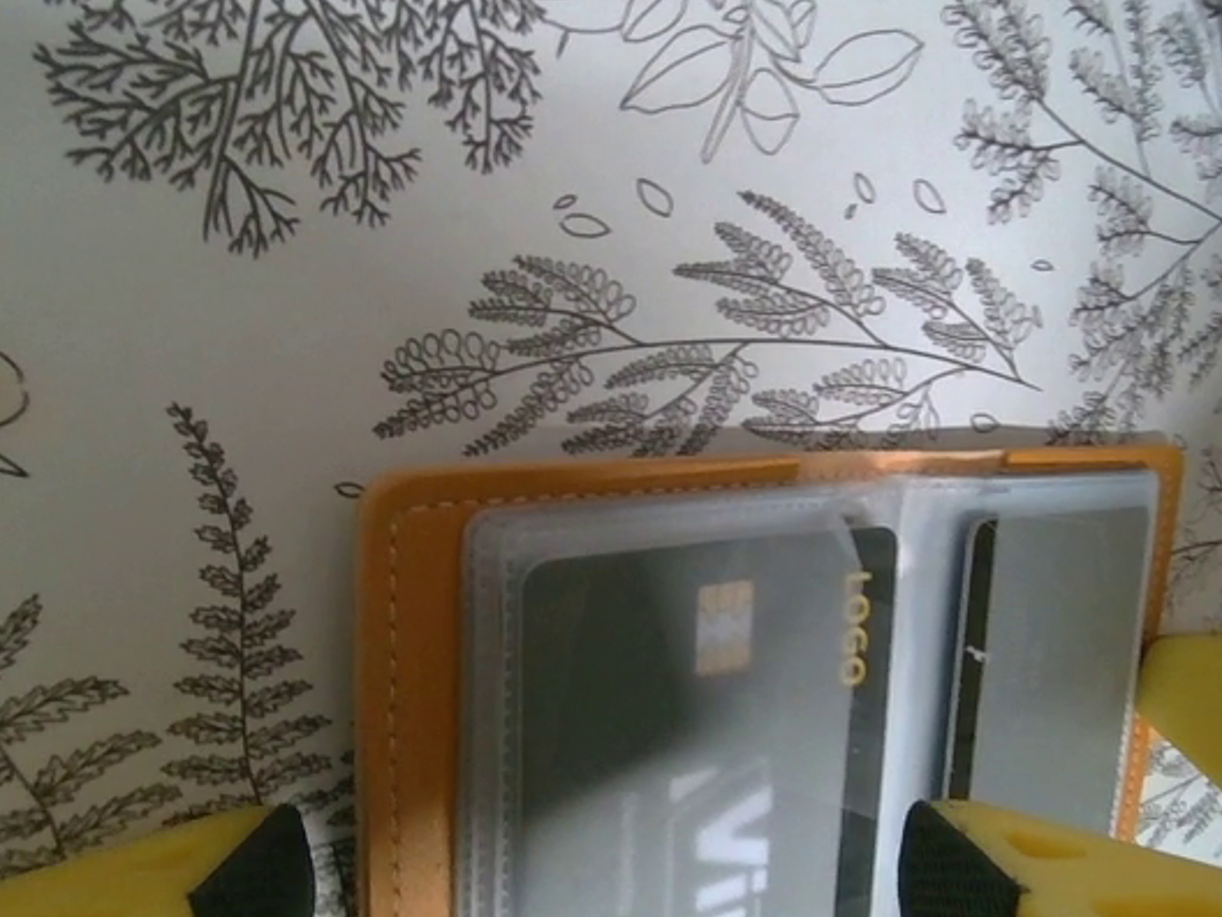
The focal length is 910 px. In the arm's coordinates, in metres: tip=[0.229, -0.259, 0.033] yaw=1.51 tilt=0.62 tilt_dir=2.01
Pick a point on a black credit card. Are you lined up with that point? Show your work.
Black credit card: at (741, 813)
Where the gripper would land, going straight down: (571, 819)
Offset right in the image ≈ 0.023 m
Offset up in the image ≈ -0.006 m
Image right, in the arm's axes = (cos(yaw), sin(yaw)) = (cos(1.51), sin(1.51)) = (0.061, 0.998)
Image up, in the arm's axes = (-sin(yaw), cos(yaw)) = (-0.998, 0.061)
Move = offset right · image right + offset up · image up = 0.023 · (0.061, 0.998) + (-0.006) · (-0.998, 0.061) = (0.007, 0.023) m
Goal = tip + move = (0.229, -0.259) + (0.007, 0.023) = (0.236, -0.236) m
Distance to move = √(0.007² + 0.023²) = 0.024 m
Lined up (within 0.02 m)? 0.024 ≥ 0.02, so no
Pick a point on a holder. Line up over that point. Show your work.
Holder: at (406, 723)
Where the gripper would land, going straight down: (571, 819)
Offset right in the image ≈ -0.016 m
Offset up in the image ≈ 0.014 m
Image right, in the arm's axes = (cos(yaw), sin(yaw)) = (cos(1.51), sin(1.51)) = (0.061, 0.998)
Image up, in the arm's axes = (-sin(yaw), cos(yaw)) = (-0.998, 0.061)
Move = offset right · image right + offset up · image up = -0.016 · (0.061, 0.998) + 0.014 · (-0.998, 0.061) = (-0.015, -0.015) m
Goal = tip + move = (0.229, -0.259) + (-0.015, -0.015) = (0.214, -0.274) m
Distance to move = √((-0.015)² + (-0.015)²) = 0.021 m
Lined up already (within 0.02 m)? 0.021 ≥ 0.02, so no
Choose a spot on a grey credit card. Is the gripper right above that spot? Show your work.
Grey credit card: at (1042, 654)
Where the gripper would land, going straight down: (571, 819)
Offset right in the image ≈ 0.088 m
Offset up in the image ≈ 0.002 m
Image right, in the arm's axes = (cos(yaw), sin(yaw)) = (cos(1.51), sin(1.51)) = (0.061, 0.998)
Image up, in the arm's axes = (-sin(yaw), cos(yaw)) = (-0.998, 0.061)
Move = offset right · image right + offset up · image up = 0.088 · (0.061, 0.998) + 0.002 · (-0.998, 0.061) = (0.003, 0.088) m
Goal = tip + move = (0.229, -0.259) + (0.003, 0.088) = (0.232, -0.171) m
Distance to move = √(0.003² + 0.088²) = 0.088 m
Lined up (within 0.02 m)? 0.088 ≥ 0.02, so no
